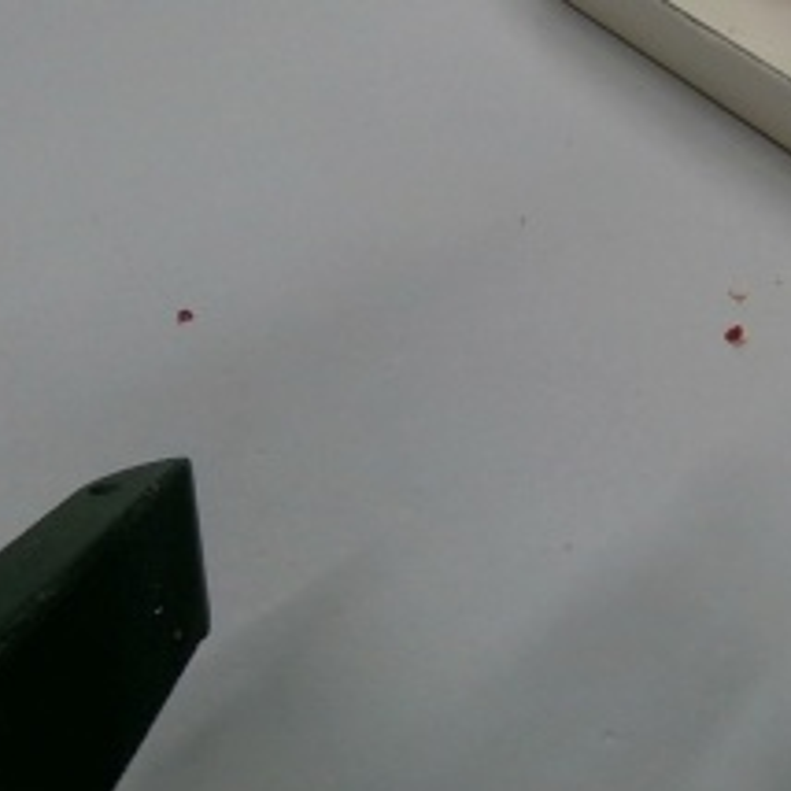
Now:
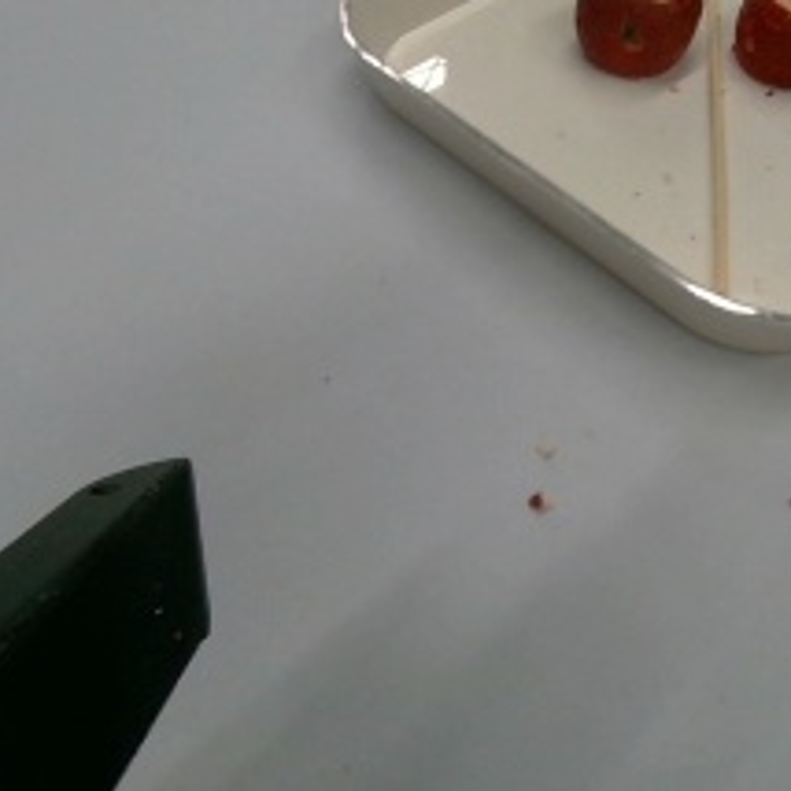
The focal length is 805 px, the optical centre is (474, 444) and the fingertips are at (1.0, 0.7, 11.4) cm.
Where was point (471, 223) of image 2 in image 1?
[647, 101]
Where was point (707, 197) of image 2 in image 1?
out of view
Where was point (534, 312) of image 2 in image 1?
[714, 178]
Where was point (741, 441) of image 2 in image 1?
out of view
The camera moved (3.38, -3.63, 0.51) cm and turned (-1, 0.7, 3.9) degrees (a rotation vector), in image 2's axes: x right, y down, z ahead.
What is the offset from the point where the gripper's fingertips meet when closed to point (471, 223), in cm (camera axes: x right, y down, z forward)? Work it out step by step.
Match in image 1: (647, 101)
Lens distortion: small
Corrected for the turn = (647, 101) rotated by (1, -0.7, -3.9) degrees = (614, 74)
Disparity in y = 74 - 223 = -149 px
Pixels from centre = 74 - 444 = -370 px
Depth = (focal length · move down - pixels from centre · move ahead) / disparity = (805 · (-3.63) - (-370) · 0.51) / (-149) = (-2922.15 - (-188.7)) / (-149) = -2733.45 / (-149) = 18.3 cm
Right of the camera = (x - centre x) · depth / focal length = (471 - 474) · 18.3 / 805 = -0.1 cm
Down from the camera = (y - centre y) · depth / focal length = (223 - 444) · 18.3 / 805 = -5.0 cm
From the fingertips = (right, down, depth) - fingertips = (-0.1, -5.0, 18.3) - (1.0, 0.7, 11.4) = (-1.1, -5.7, 6.9) cm
Between the fingers? no
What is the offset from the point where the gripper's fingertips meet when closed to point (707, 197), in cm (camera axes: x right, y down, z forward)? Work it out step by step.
Match in image 1: out of view, so can't triangulate
Estimated depth ≈ 18.2 cm
Right of the camera = (x - centre x) · depth / focal length = (707 - 474) · 18.2 / 805 = 5.3 cm
Down from the camera = (y - centre y) · depth / focal length = (197 - 444) · 18.2 / 805 = -5.6 cm
From the fingertips = (right, down, depth) - fingertips = (5.3, -5.6, 18.2) - (1.0, 0.7, 11.4) = (4.3, -6.3, 6.8) cm
Between the fingers? no
